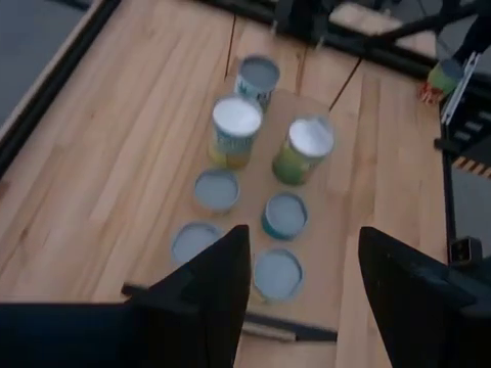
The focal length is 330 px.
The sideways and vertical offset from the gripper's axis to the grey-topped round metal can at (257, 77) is 4.8 cm left and 4.1 cm up.
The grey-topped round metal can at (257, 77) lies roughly 43.1 cm from the fingertips.
